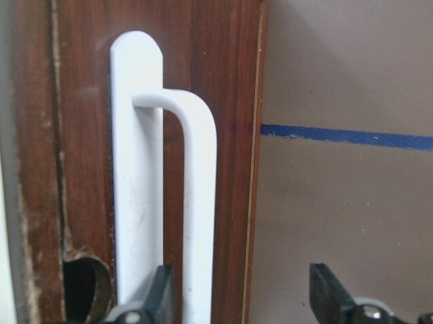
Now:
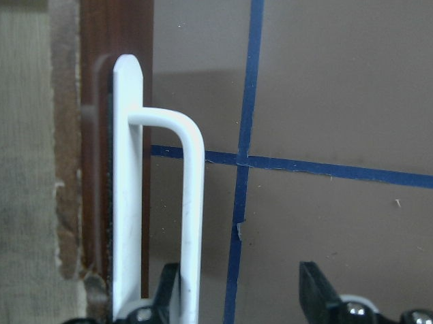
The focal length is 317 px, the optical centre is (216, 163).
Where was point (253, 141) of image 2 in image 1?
out of view
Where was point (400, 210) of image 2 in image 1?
out of view
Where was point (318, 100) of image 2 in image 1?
out of view
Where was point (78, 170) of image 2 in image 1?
moved
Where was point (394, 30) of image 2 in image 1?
out of view
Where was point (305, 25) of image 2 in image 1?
out of view
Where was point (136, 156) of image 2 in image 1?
moved
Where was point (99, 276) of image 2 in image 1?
moved
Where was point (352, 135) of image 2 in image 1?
out of view
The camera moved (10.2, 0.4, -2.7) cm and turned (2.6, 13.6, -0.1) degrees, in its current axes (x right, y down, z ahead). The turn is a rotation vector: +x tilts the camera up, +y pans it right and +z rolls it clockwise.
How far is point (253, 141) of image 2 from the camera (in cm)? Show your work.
Match in image 1: out of view, so can't triangulate
Depth by eye ≈ 26.3 cm
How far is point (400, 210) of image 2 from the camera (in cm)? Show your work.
Match in image 1: out of view, so can't triangulate
Depth by eye ≈ 24.1 cm
